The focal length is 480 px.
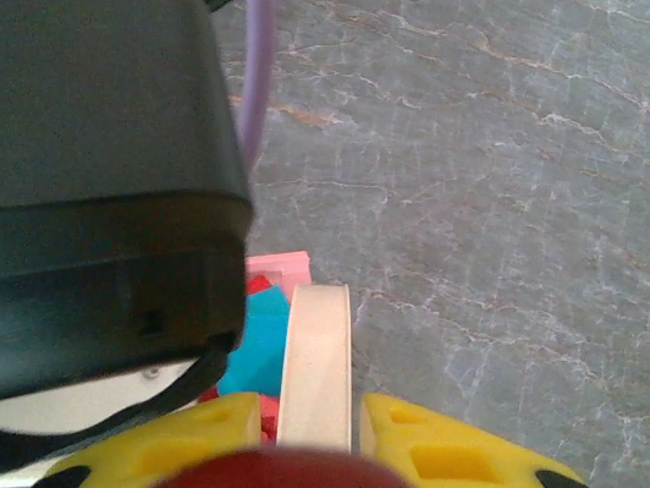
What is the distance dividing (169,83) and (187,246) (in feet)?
0.070

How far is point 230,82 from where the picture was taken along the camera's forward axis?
308 mm

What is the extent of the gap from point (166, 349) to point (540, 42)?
0.344m

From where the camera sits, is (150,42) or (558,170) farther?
(558,170)

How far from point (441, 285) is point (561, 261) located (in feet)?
0.235

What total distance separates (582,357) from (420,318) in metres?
0.087

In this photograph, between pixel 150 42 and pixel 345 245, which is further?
pixel 345 245

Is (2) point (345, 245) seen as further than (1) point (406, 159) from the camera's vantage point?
No

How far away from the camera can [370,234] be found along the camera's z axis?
27.6 centimetres

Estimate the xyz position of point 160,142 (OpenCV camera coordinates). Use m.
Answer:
(-0.020, -0.012, 0.056)

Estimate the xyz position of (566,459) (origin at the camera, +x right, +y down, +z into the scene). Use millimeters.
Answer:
(119, 106, 239)

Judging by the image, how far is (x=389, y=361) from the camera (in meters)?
0.252

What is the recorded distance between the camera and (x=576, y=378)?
0.253 metres

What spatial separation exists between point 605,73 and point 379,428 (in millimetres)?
334

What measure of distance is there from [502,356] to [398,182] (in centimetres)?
11.3

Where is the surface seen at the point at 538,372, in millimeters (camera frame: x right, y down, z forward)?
(111, 67, 253)

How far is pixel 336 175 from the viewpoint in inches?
11.33

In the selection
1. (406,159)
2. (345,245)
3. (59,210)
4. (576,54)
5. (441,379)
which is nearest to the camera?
(59,210)

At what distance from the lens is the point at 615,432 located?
0.244 metres

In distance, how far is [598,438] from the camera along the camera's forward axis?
243 mm

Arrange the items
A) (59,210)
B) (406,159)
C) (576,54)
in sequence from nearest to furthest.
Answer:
1. (59,210)
2. (406,159)
3. (576,54)

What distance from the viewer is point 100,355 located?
6.7cm

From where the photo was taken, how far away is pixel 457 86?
1.027ft
